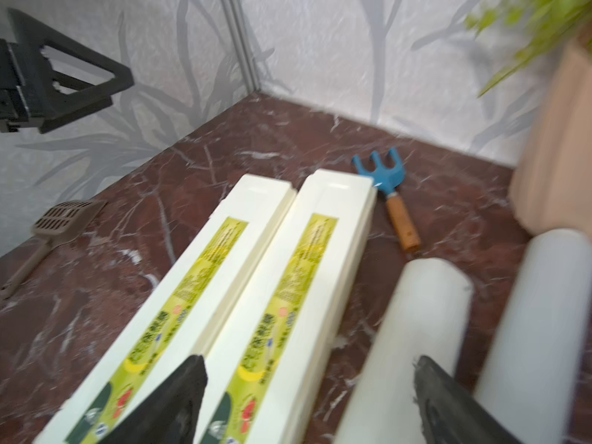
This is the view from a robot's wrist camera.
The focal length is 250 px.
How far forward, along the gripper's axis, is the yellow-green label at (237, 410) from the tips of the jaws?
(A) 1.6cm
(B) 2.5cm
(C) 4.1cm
C
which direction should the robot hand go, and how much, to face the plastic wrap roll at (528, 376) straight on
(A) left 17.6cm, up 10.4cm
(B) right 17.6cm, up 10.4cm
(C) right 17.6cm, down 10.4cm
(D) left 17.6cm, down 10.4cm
C
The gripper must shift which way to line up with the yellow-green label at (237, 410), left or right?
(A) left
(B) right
A
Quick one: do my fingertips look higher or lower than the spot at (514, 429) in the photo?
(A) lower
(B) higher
B
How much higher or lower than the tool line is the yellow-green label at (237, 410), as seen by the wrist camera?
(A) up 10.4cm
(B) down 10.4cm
B
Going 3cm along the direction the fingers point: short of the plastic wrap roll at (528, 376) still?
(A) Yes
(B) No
A
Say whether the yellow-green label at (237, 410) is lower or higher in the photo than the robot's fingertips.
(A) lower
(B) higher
A
